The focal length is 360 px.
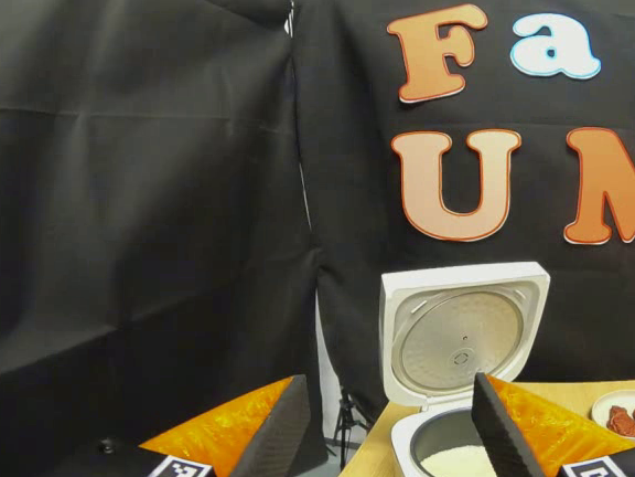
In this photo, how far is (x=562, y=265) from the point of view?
0.652 m

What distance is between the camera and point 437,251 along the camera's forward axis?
831 mm

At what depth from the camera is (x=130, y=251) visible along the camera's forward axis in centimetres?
53.7

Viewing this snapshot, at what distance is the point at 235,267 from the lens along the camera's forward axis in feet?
2.522

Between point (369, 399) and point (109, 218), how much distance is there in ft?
3.375

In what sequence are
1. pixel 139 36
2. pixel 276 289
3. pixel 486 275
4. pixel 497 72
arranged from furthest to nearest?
pixel 276 289, pixel 497 72, pixel 139 36, pixel 486 275

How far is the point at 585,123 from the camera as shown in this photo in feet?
1.846

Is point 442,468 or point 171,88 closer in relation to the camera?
point 442,468

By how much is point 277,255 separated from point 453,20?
0.843 metres

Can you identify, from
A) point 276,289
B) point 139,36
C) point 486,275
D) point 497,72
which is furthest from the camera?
point 276,289

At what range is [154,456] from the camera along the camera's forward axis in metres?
0.073

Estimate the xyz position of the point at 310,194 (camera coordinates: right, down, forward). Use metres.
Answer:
(-0.023, -0.144, 1.026)

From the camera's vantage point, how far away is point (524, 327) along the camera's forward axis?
434 mm

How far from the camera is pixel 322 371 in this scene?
45.20 inches

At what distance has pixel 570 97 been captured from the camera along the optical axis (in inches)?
22.48

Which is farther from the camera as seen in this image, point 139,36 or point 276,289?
point 276,289

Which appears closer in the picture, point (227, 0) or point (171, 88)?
point (171, 88)

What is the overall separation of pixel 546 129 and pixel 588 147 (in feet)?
0.351

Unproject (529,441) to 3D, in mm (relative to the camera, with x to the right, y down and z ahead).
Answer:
(59, 71, 75)

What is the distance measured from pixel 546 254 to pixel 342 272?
573 mm

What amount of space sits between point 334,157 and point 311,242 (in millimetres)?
292

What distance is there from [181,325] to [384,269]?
57.7 centimetres

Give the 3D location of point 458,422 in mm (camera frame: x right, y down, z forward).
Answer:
(206, 336, 457)
